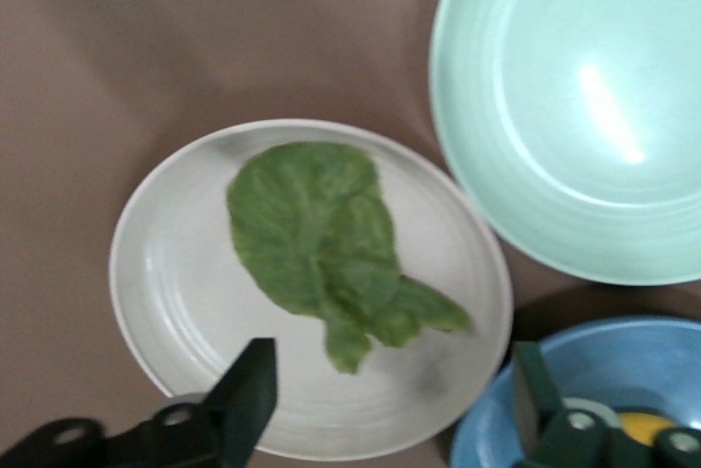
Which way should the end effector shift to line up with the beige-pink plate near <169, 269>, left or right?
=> left
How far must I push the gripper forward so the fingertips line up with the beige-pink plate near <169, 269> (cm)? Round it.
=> 10 cm
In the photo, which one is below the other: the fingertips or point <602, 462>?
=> point <602, 462>
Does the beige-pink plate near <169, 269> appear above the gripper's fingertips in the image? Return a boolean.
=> true
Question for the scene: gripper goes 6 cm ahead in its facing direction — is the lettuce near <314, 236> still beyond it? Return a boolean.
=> true
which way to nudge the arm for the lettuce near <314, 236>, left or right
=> left
